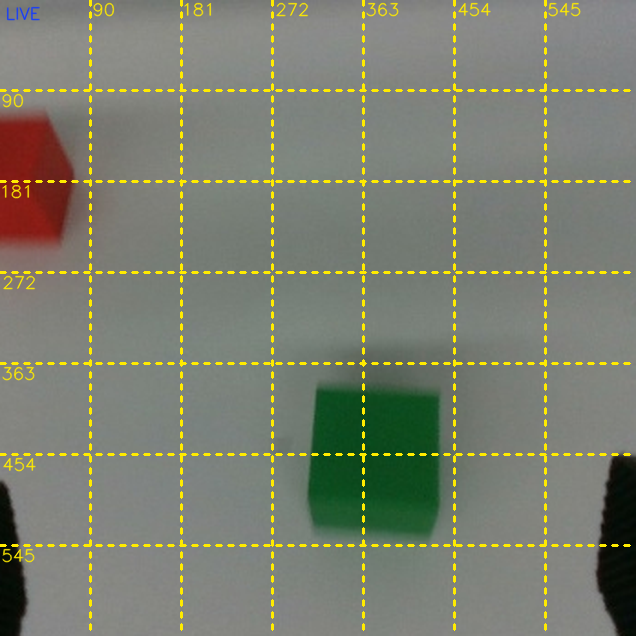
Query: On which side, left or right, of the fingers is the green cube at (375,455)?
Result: Right.
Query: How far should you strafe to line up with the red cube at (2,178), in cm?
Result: 13.7 cm to the left.
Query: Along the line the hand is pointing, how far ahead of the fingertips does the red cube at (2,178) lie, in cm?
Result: 28.9 cm.
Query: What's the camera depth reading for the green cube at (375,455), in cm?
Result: 30.6 cm.
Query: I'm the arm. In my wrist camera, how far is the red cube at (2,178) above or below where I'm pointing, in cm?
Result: 0.6 cm up.
